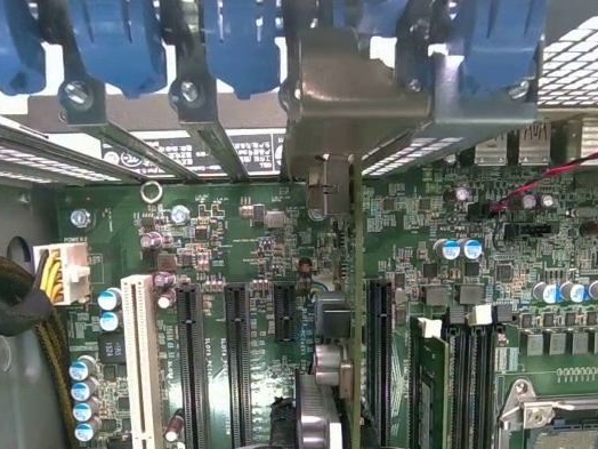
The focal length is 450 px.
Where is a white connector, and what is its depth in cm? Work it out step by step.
Pixel: (73, 254)
Edge pixels: (59, 244), (66, 304)
Size in pixels = sqrt((66 - 59)**2 + (304 - 244)**2) = 60 px
True size ~ 2.3 cm
Distance from the camera = focal length * true size / size in pixels = 450 * 2.3 / 60 = 17.2 cm
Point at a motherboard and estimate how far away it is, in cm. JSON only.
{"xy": [509, 328], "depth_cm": 20.2}
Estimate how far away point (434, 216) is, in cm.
19.5
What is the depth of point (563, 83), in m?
0.131
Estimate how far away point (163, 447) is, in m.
0.198
